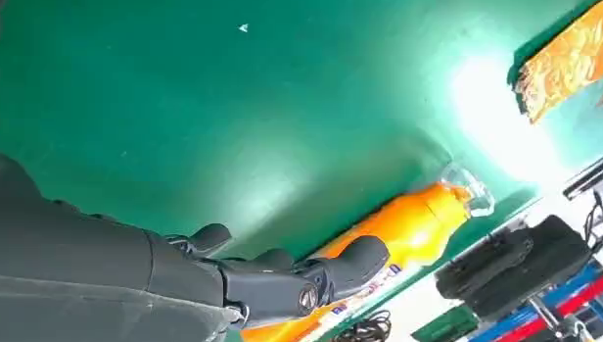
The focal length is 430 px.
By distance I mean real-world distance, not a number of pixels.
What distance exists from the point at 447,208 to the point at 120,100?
1.069ft

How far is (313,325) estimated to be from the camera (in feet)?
1.440

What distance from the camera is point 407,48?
285mm

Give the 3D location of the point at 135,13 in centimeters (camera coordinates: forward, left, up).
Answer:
(18.0, 7.3, 6.9)

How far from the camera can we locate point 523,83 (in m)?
0.379

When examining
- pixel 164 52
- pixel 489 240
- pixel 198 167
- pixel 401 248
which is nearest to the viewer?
pixel 164 52

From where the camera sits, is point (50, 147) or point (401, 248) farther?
point (401, 248)

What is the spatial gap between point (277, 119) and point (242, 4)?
0.091m

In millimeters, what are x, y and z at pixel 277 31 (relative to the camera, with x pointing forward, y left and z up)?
(224, 13, 75)

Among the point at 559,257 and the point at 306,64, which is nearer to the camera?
the point at 306,64

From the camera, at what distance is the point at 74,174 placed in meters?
0.233

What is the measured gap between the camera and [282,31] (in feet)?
0.739

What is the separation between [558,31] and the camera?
1.180ft

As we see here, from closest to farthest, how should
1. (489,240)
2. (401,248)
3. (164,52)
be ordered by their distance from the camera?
1. (164,52)
2. (401,248)
3. (489,240)

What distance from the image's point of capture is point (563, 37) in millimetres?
352

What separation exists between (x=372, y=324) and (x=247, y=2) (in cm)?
72.1

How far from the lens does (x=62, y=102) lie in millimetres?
195

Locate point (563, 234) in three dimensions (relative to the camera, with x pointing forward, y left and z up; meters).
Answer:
(0.836, -0.502, -0.122)

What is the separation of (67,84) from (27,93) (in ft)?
0.055

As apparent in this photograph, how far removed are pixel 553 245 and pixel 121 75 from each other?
0.859 m

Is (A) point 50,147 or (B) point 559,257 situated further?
(B) point 559,257

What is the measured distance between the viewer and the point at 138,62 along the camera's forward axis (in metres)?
0.198

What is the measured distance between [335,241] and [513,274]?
0.506 meters
